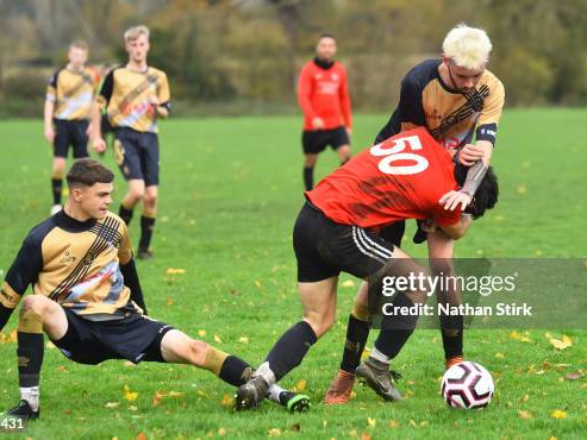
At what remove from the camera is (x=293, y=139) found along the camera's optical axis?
6288 centimetres

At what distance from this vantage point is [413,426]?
11.1 meters

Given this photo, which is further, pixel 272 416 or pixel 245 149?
pixel 245 149

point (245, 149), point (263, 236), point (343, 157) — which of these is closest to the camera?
point (263, 236)

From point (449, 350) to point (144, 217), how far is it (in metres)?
11.2

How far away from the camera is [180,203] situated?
34.0m

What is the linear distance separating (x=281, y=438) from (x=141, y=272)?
11187 millimetres

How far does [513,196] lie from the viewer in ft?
113

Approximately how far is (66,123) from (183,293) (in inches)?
457

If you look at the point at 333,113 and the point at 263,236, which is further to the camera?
the point at 333,113

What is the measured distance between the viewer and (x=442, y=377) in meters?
13.2

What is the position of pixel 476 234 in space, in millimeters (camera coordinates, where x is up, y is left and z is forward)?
(-182, -2248, 26444)

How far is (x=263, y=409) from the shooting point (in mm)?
11860

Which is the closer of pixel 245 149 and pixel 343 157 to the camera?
pixel 343 157

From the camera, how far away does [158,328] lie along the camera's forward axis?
12003mm

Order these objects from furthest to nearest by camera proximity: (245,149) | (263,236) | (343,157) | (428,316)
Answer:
(245,149), (343,157), (263,236), (428,316)

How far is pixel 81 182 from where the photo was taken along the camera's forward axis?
11.7 metres

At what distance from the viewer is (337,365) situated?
47.0 feet

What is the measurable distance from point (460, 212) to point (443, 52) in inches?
46.3

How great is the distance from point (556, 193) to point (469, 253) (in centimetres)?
1144

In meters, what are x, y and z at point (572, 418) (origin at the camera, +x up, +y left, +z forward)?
(-1.04, -1.46, 11.31)

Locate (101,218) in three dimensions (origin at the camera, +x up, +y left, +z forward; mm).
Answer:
(10, 1070, 12044)

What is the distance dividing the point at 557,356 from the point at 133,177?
9.13m
